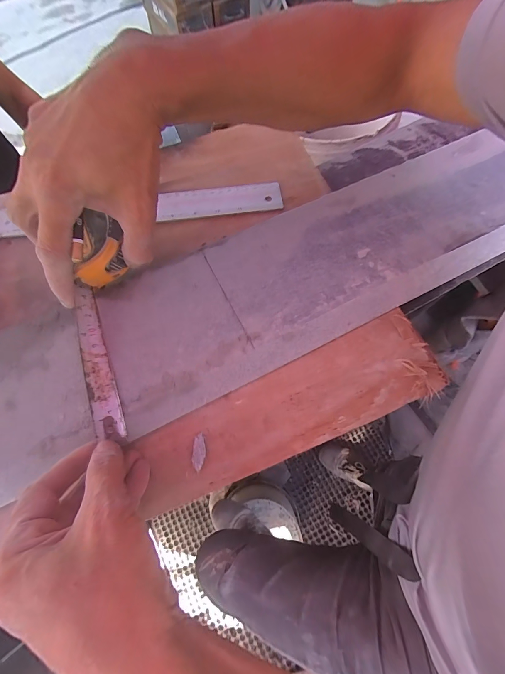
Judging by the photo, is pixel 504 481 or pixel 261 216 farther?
pixel 261 216

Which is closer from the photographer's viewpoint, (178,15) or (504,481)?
(504,481)

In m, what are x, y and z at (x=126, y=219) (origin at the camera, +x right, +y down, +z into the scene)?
(-0.095, -0.089, 0.227)

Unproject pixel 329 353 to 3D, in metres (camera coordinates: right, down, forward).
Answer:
(0.072, 0.016, 0.282)

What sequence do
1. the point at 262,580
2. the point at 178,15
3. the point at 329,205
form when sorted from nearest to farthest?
the point at 329,205, the point at 262,580, the point at 178,15

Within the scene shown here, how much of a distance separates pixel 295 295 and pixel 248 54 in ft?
0.592

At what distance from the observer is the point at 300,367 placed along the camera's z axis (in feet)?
0.909

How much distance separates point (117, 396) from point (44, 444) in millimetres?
64

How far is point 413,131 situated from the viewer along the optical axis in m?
0.402

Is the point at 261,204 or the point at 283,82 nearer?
the point at 283,82

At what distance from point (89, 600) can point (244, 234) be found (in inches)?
11.16

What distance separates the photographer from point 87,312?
0.271 metres

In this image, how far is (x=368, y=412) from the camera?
264 millimetres

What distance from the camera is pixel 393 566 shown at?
395 millimetres

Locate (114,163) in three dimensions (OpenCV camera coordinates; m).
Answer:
(-0.093, -0.117, 0.203)

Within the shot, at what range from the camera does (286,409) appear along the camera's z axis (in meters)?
0.265

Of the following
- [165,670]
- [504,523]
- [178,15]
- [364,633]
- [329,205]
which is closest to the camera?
[165,670]

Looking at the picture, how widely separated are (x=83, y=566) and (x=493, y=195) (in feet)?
1.519

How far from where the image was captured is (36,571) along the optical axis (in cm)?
14.9

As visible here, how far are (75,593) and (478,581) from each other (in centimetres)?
26.8

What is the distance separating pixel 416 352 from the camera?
282mm

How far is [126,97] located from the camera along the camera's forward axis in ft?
0.620

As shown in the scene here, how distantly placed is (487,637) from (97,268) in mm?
399
